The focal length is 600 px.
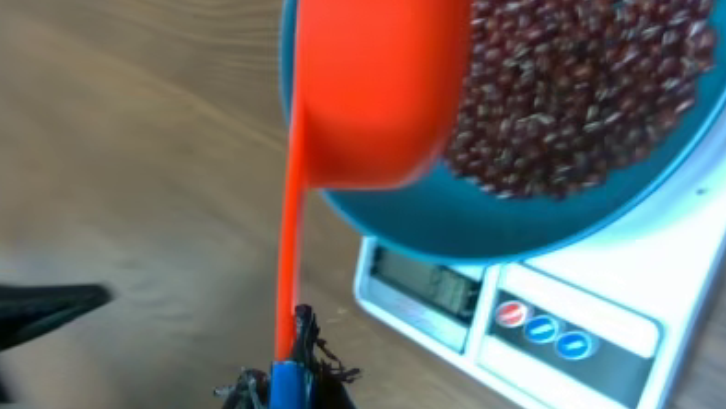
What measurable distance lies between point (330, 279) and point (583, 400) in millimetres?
159

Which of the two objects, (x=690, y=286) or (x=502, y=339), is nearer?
(x=690, y=286)

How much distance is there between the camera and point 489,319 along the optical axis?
0.279 m

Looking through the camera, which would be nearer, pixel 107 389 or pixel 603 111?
pixel 603 111

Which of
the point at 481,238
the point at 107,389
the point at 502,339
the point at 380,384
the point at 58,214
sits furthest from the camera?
the point at 58,214

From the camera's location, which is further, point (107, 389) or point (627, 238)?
point (107, 389)

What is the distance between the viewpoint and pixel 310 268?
375 mm

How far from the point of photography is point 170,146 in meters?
0.482

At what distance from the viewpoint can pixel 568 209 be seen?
22.0 centimetres

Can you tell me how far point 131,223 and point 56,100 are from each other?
224 mm

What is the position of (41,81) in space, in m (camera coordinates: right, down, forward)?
(-0.377, -0.144, 0.664)

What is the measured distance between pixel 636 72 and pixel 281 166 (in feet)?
0.779

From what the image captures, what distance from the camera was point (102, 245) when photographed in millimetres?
551

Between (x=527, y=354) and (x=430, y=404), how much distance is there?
73 millimetres

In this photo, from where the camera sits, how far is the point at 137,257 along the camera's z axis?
51.0 centimetres

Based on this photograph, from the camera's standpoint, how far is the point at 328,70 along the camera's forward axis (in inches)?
3.68

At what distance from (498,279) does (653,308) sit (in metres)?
0.063

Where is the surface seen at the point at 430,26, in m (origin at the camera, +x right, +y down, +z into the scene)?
(0.010, -0.028, 0.095)

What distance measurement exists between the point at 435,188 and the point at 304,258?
14.7 centimetres

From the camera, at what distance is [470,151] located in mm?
248

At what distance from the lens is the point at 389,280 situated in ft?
1.038

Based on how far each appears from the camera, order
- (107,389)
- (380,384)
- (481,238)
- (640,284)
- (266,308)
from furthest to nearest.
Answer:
1. (107,389)
2. (266,308)
3. (380,384)
4. (640,284)
5. (481,238)

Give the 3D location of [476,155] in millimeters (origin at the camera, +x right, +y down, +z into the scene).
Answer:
(45, -20, 246)
